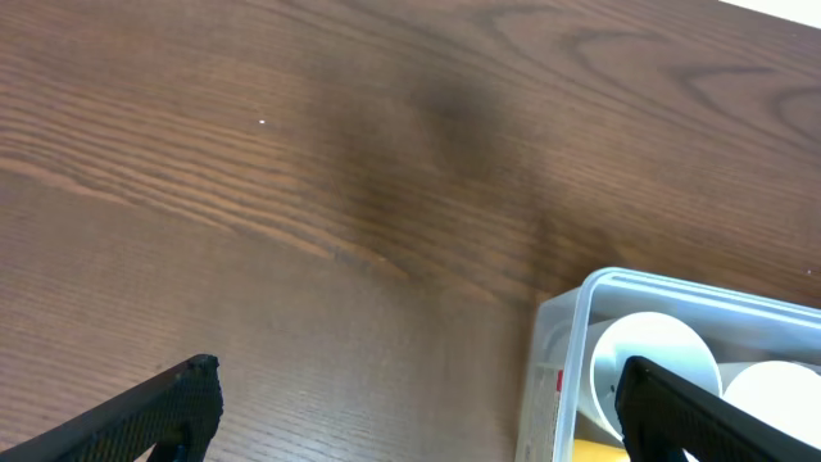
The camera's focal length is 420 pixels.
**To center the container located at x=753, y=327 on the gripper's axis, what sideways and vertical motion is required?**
Right by 205 mm and down by 88 mm

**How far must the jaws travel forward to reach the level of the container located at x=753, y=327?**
Approximately 127 mm

